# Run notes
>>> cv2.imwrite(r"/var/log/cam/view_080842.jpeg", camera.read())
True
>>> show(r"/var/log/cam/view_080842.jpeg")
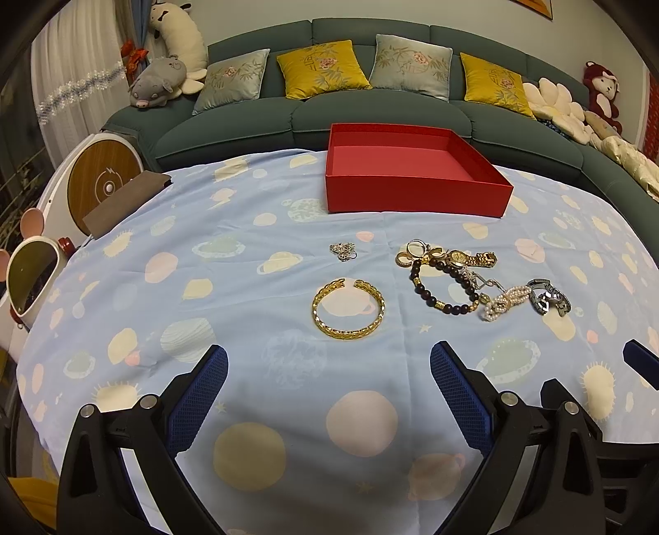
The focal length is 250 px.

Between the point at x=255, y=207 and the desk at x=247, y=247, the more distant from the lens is the point at x=255, y=207.
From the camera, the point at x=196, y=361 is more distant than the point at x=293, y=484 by 61 millimetres.
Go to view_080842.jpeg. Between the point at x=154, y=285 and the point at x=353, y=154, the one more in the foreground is the point at x=154, y=285.
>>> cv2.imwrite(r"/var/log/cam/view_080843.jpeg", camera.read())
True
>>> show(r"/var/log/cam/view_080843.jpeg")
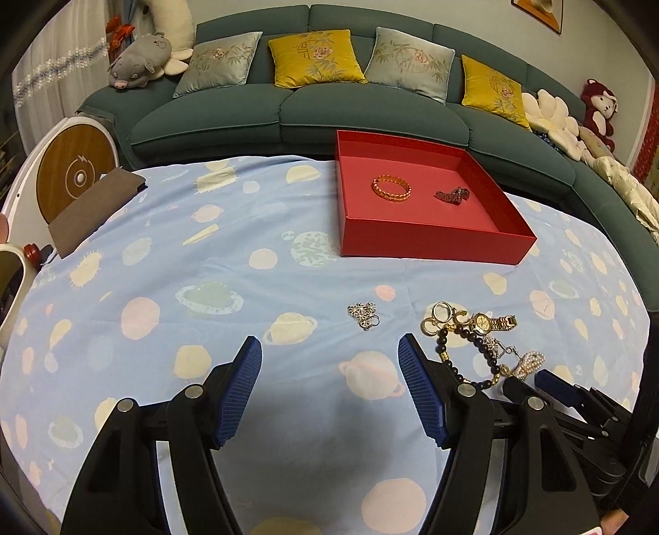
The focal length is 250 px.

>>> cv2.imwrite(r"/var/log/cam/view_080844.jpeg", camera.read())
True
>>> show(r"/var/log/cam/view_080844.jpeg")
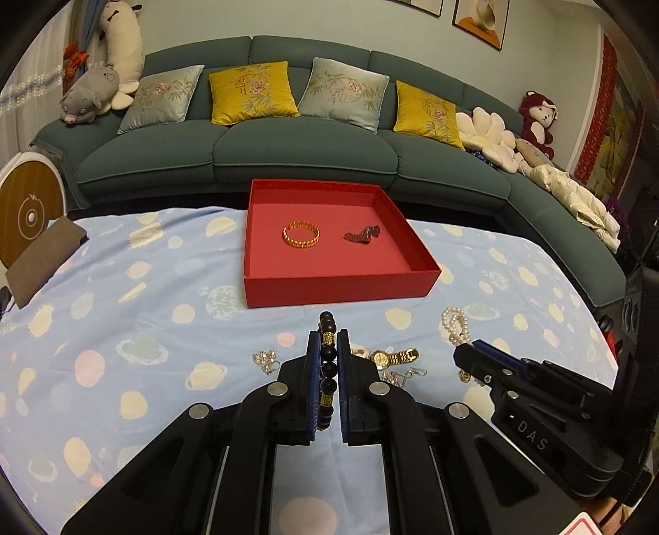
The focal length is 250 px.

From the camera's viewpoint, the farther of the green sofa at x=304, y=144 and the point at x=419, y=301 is the green sofa at x=304, y=144.
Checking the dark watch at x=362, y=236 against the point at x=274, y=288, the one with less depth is the point at x=274, y=288.
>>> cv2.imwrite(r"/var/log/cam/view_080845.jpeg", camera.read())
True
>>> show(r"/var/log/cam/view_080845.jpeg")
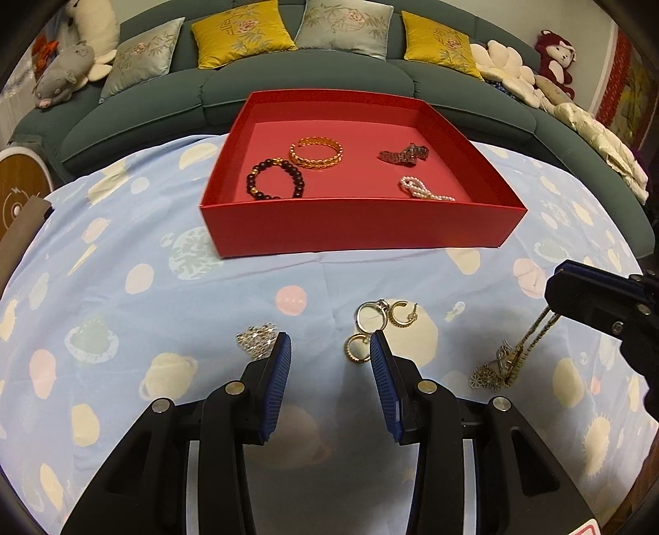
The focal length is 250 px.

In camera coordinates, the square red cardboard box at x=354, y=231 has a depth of 160 millimetres.
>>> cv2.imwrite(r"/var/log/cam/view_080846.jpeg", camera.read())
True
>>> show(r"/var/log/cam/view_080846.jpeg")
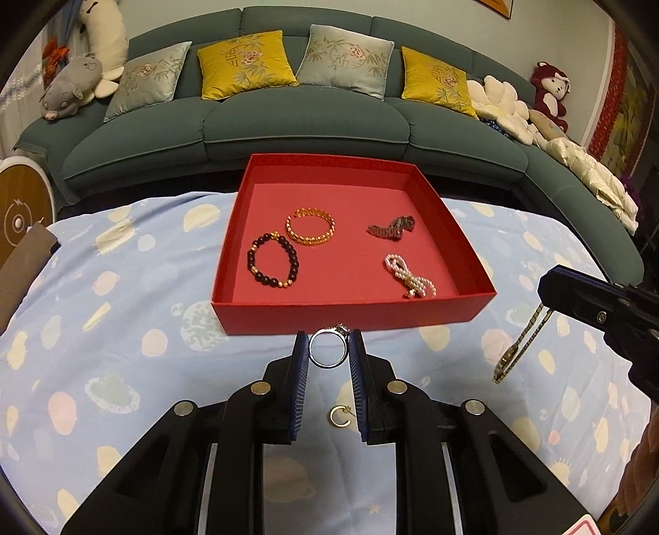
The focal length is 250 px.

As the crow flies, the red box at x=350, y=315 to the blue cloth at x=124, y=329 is 210 millimetres.
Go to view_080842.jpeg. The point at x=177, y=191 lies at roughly 373 millimetres from the camera.
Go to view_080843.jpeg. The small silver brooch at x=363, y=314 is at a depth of 216 millimetres.
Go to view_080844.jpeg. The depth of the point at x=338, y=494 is 153 millimetres.
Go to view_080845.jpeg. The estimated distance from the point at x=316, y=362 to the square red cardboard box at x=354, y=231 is 84 millimetres.
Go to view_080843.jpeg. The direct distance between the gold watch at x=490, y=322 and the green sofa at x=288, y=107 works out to 874 millimetres.
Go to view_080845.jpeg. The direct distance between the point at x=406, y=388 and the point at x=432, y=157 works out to 284 millimetres.
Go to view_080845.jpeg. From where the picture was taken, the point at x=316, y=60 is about 643 millimetres away.
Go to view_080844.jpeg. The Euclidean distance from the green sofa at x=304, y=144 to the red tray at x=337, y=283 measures 741 millimetres.
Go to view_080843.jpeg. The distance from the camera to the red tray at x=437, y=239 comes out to 235 millimetres.
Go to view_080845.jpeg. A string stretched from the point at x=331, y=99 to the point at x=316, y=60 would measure 632 millimetres.
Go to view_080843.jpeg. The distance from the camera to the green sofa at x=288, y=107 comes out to 737 millimetres.
